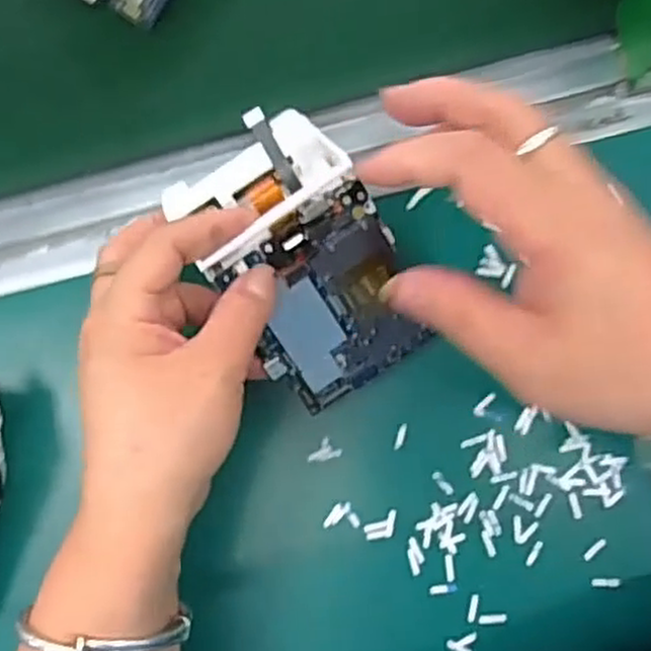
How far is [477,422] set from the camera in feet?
1.147

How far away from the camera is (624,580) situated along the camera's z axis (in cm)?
33.8

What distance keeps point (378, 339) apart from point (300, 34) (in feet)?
0.558

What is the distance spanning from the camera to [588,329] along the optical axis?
235mm

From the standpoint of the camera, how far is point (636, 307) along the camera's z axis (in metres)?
0.231

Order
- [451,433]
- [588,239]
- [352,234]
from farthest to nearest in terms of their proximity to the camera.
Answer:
1. [451,433]
2. [352,234]
3. [588,239]

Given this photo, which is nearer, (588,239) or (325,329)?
(588,239)

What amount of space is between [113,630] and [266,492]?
0.111 m

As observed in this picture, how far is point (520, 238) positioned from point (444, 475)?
5.79 inches

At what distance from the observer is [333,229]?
314mm

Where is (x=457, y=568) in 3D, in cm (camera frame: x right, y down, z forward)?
(5.9, 11.0, 34.5)

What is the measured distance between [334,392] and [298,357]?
2.5 cm

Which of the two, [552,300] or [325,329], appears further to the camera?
[325,329]

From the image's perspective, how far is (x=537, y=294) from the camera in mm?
238

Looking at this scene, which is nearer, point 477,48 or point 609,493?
point 609,493

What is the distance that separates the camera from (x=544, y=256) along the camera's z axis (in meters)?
0.235

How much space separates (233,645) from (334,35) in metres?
0.309

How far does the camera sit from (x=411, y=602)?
1.133 feet

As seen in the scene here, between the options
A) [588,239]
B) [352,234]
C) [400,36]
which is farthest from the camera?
[400,36]

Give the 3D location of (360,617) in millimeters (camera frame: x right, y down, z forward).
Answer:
(16, 133, 347)

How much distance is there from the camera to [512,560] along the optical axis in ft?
1.124

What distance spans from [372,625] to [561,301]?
7.43 inches

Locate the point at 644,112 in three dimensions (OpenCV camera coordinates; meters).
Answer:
(0.144, -0.096, 0.353)
